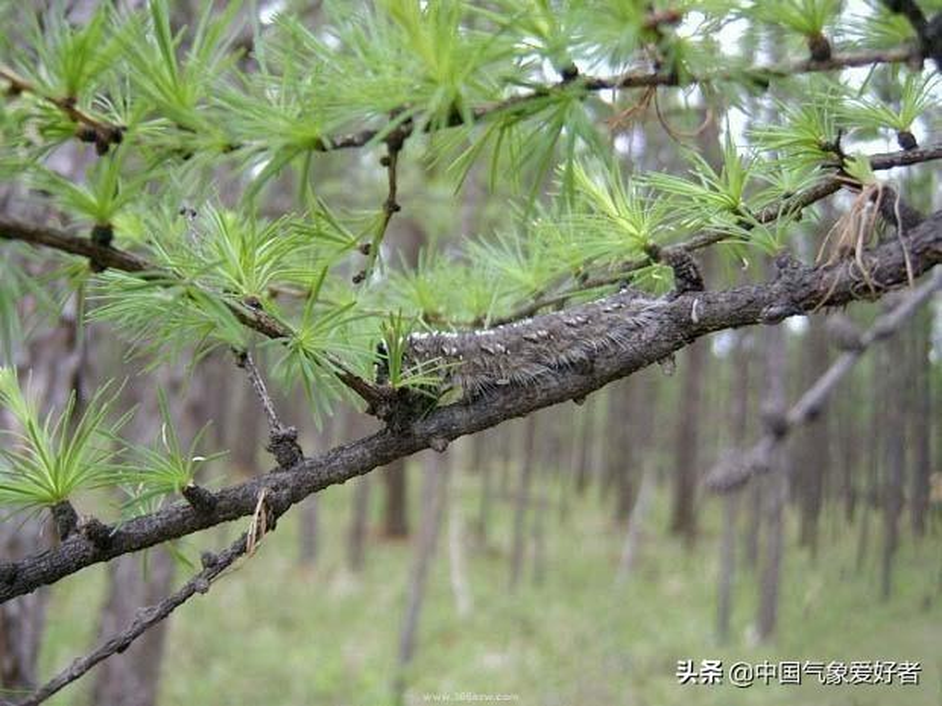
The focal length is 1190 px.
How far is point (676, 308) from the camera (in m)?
0.26
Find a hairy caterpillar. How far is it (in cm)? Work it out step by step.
Location: (535, 342)
Edge pixels: (410, 363), (666, 302)
Size in pixels = √((666 - 410)² + (363 - 302)²) = 263 px
Physical size ≈ 5.8 cm
Depth = focal length · physical size / size in pixels = 1190 · 5.8 / 263 = 26.2 cm
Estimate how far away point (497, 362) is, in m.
0.26
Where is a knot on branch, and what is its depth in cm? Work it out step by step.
Location: (678, 267)
Edge pixels: (651, 243), (702, 290)
Size in pixels = √((702 - 651)² + (290 - 243)²) = 69 px
Physical size ≈ 1.5 cm
Depth = focal length · physical size / size in pixels = 1190 · 1.5 / 69 = 25.9 cm
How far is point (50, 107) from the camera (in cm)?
22.6
